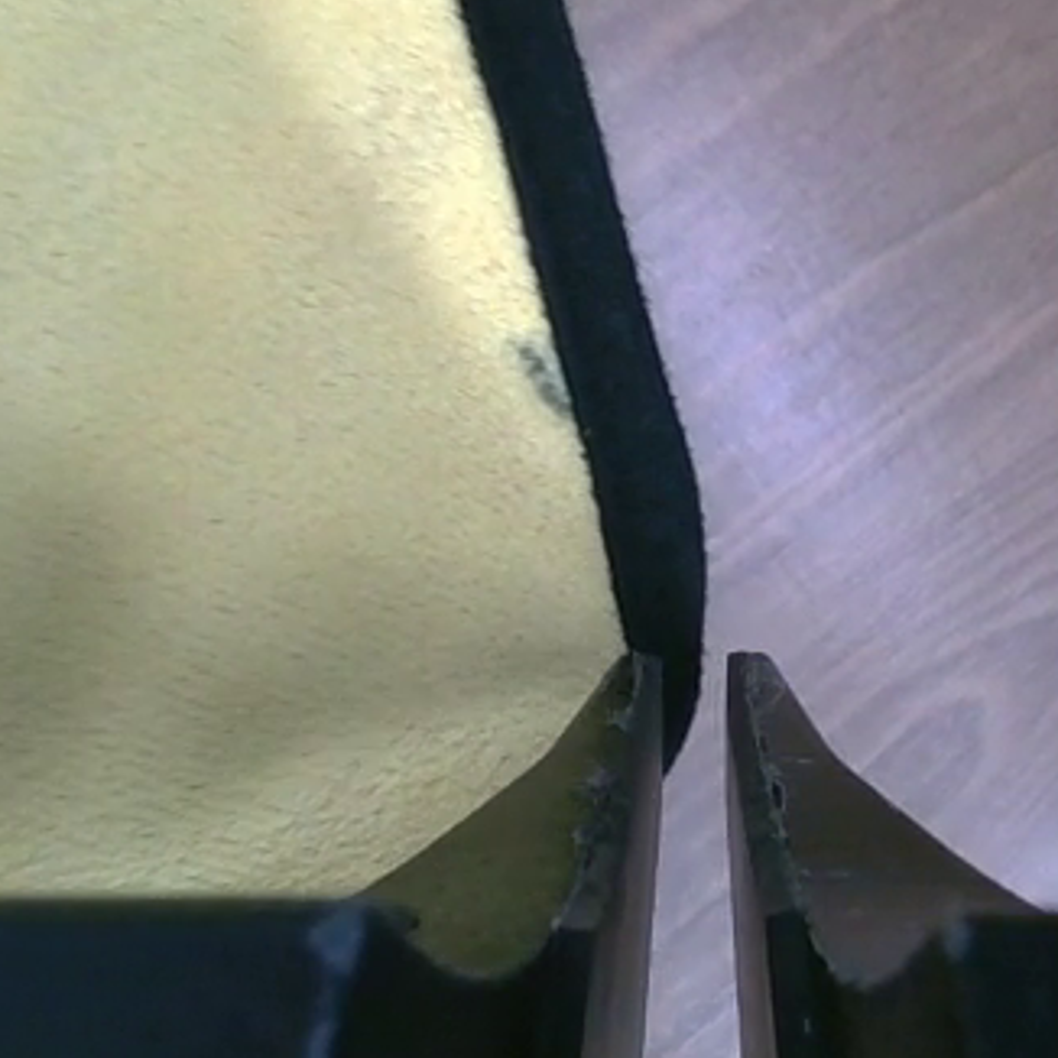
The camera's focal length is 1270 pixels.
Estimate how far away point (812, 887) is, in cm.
7.9
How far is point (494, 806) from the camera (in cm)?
9.6
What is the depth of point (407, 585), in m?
0.15
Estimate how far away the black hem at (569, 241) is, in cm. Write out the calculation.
True size ≈ 1.1 cm
Endpoints: (530, 252), (621, 227)
Apparent size = √((621 − 530)² + (252 − 227)²) = 94 px
Depth = focal length × true size ÷ apparent size = 1270 × 1.1 ÷ 94 = 14.9 cm
